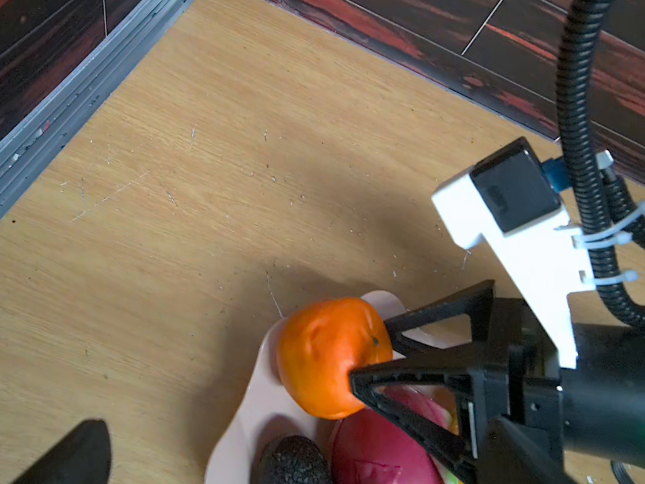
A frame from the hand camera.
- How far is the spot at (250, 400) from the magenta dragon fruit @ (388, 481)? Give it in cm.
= 9.5
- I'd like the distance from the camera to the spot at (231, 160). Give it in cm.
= 41.4
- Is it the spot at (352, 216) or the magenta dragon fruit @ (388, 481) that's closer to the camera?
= magenta dragon fruit @ (388, 481)
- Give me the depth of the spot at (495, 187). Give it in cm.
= 16.8
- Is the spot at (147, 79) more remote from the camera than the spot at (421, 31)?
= no
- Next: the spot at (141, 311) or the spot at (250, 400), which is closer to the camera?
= spot at (250, 400)
